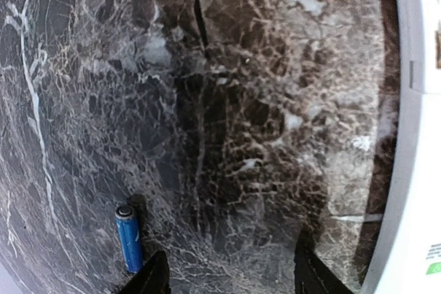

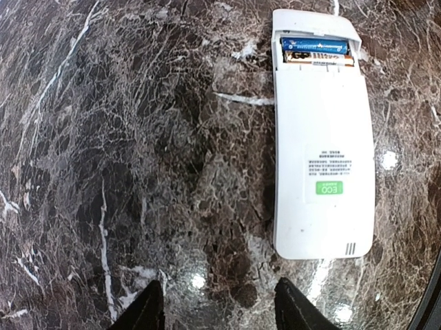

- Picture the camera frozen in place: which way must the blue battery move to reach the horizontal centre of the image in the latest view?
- Left.
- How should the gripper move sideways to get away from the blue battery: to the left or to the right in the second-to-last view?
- Right.
